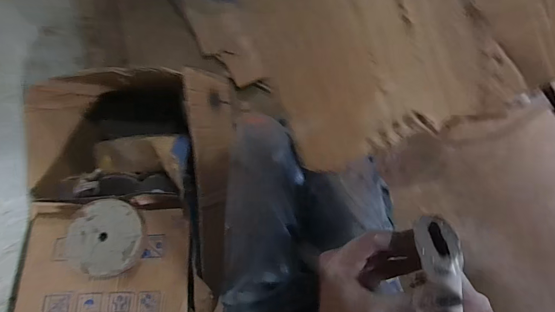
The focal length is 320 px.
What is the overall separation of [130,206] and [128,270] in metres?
0.133

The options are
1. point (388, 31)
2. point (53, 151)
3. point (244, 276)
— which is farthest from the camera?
point (53, 151)

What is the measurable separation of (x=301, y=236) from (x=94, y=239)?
1.429 feet

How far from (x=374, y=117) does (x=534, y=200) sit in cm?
98.2

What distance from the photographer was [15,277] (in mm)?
667

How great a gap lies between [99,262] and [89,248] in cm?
3.6

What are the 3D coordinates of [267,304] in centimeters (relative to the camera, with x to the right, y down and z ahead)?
(-1.5, 22.8, 48.8)

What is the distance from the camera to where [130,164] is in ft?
2.534

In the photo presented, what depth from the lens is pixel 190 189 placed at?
2.227ft

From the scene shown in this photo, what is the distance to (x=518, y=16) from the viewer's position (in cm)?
13.9

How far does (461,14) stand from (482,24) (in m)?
0.011

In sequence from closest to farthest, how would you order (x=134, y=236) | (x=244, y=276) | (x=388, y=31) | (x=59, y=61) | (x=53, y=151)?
(x=388, y=31) → (x=244, y=276) → (x=134, y=236) → (x=53, y=151) → (x=59, y=61)

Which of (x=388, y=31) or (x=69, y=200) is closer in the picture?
(x=388, y=31)

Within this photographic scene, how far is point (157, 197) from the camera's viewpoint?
0.769 m

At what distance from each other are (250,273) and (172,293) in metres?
0.272

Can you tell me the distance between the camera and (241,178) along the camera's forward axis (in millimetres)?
510

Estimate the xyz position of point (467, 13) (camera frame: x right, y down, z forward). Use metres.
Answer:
(0.082, -0.061, 0.137)

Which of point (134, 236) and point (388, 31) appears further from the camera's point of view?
point (134, 236)

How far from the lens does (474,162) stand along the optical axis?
0.870 m

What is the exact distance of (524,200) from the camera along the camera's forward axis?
2.844 feet

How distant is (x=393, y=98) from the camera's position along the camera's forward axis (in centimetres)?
14.0

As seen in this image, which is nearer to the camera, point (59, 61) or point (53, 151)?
point (53, 151)

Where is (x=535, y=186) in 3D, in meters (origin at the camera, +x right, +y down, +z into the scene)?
(0.694, 0.081, 0.860)
